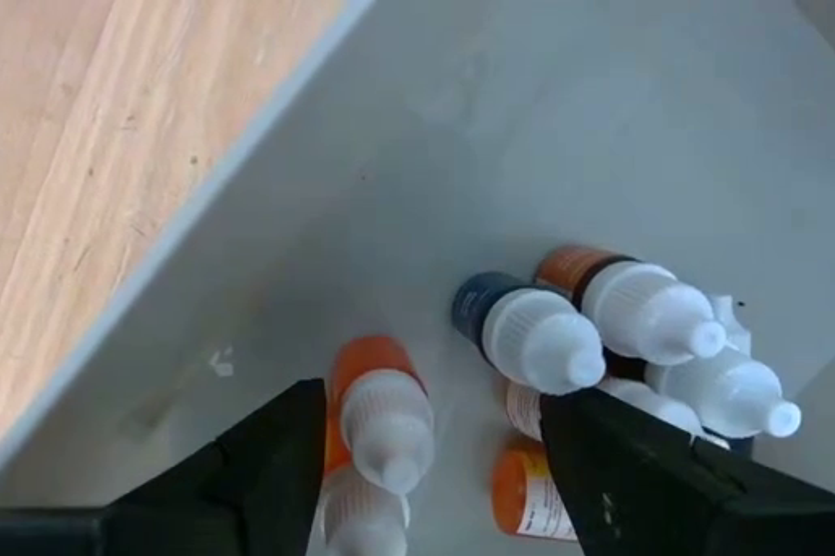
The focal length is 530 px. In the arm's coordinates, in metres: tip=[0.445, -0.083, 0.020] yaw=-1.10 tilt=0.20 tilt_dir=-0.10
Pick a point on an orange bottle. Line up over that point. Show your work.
Orange bottle: pixel (375, 412)
Going straight down, the gripper lands at: (429, 388)
Error right in the image ≈ -0.013 m
Error up in the image ≈ 0.002 m
Image right, in the arm's axes = (cos(yaw), sin(yaw)) = (cos(-1.10), sin(-1.10)) = (0.454, -0.891)
Image up, in the arm's axes = (-sin(yaw), cos(yaw)) = (0.891, 0.454)
Move = error right · image right + error up · image up = -0.013 · (0.454, -0.891) + 0.002 · (0.891, 0.454) = (-0.004, 0.012) m
Goal = tip + move = (0.445, -0.083) + (-0.004, 0.012) = (0.441, -0.071) m
Distance to move = √((-0.004)² + 0.012²) = 0.013 m
Lined up already (within 0.02 m)? 0.013 < 0.02, so yes
